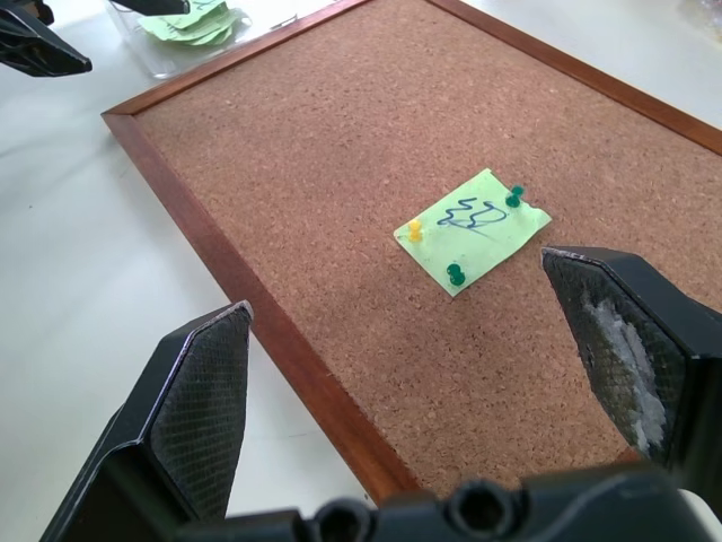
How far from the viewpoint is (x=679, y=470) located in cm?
6.3

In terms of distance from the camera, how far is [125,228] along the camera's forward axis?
0.900 feet

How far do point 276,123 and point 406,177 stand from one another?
102mm

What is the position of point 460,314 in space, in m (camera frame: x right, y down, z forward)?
(0.054, 0.023, 0.229)

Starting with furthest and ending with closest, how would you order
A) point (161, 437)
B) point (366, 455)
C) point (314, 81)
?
1. point (314, 81)
2. point (366, 455)
3. point (161, 437)

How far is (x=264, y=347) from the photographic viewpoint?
0.22 m

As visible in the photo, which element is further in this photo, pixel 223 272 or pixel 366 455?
pixel 223 272

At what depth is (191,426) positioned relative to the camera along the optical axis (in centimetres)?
7.1

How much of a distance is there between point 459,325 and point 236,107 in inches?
8.78

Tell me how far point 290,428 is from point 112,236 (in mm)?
164

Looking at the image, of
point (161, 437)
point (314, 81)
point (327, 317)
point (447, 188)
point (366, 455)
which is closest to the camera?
point (161, 437)

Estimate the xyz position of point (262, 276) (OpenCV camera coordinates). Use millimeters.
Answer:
(-51, 3, 243)

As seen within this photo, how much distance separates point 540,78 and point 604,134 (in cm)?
6.7

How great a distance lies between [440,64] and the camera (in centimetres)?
33.9

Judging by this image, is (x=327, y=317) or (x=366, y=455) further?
(x=327, y=317)

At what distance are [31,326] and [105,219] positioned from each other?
0.251ft

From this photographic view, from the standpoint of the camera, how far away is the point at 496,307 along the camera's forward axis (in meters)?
0.23

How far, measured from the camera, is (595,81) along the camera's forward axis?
325mm

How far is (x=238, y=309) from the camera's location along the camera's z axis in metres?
0.10

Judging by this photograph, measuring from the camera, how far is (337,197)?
271mm

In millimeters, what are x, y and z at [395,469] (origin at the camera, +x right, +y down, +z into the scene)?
(17, 86, 192)

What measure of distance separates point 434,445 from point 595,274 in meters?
0.14

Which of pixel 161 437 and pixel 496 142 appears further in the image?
pixel 496 142
